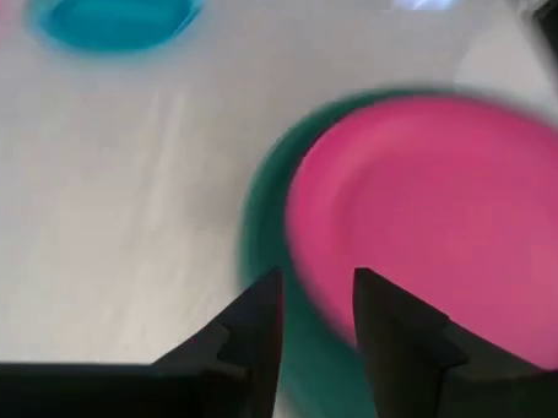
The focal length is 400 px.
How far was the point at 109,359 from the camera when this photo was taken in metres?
0.211

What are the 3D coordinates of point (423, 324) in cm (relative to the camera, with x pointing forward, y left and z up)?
(7.2, -2.6, -2.1)

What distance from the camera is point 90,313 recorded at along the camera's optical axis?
22.4 cm

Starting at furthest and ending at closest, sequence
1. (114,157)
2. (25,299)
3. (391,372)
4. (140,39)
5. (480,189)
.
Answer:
(140,39)
(114,157)
(480,189)
(25,299)
(391,372)

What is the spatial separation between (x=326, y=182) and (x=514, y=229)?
119 millimetres

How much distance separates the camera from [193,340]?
0.213 ft

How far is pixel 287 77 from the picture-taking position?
1.142ft

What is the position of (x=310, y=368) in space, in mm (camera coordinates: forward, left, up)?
(193, -16, -78)

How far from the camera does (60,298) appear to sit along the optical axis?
0.228 meters

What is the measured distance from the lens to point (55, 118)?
306 millimetres

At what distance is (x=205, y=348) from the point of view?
0.061 meters

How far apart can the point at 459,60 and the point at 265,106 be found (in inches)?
7.79

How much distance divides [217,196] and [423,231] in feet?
0.447

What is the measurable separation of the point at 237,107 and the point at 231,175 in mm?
71

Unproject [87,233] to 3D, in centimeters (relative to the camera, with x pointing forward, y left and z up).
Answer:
(25.2, 12.2, -1.6)

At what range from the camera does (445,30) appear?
1.325 ft

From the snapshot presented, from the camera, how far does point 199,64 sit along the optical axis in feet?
1.153

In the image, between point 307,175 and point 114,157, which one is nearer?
point 307,175

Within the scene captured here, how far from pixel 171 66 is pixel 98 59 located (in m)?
0.063

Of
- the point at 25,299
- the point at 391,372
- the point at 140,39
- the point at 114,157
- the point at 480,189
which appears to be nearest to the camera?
the point at 391,372

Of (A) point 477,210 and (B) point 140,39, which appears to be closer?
(A) point 477,210

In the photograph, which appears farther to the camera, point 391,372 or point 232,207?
point 232,207
